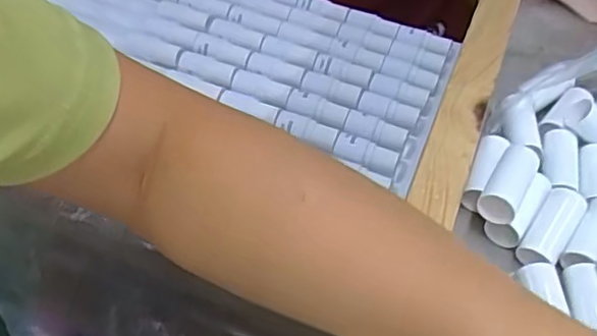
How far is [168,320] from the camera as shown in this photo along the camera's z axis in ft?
2.171

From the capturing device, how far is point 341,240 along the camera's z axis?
0.243 m

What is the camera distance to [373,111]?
57.5cm

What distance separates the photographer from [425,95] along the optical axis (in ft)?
1.958

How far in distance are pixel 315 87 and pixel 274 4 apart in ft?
0.455

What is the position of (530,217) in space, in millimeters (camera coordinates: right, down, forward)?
(129, 28, 349)

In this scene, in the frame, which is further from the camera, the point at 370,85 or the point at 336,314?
the point at 370,85

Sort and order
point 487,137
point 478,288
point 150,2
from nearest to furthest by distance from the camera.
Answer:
point 478,288, point 487,137, point 150,2

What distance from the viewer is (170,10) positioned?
0.658 m

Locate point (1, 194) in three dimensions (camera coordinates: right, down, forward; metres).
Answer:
(-0.293, 0.027, 0.618)

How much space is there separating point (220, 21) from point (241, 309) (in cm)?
29.0

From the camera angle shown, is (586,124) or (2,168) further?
(586,124)

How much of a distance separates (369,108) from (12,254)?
425 millimetres

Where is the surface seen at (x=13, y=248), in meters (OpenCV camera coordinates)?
(-0.311, 0.088, 0.683)

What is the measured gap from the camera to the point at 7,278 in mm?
749

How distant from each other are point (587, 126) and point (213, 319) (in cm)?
41.2

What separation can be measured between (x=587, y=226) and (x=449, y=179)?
7.9 centimetres

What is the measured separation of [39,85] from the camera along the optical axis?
0.226 m

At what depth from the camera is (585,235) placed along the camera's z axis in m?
0.344

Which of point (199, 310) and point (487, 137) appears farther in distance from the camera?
point (199, 310)

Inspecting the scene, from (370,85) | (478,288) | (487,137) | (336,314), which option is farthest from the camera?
(370,85)

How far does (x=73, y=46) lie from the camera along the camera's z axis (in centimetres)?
24.9

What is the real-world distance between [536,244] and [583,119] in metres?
0.094
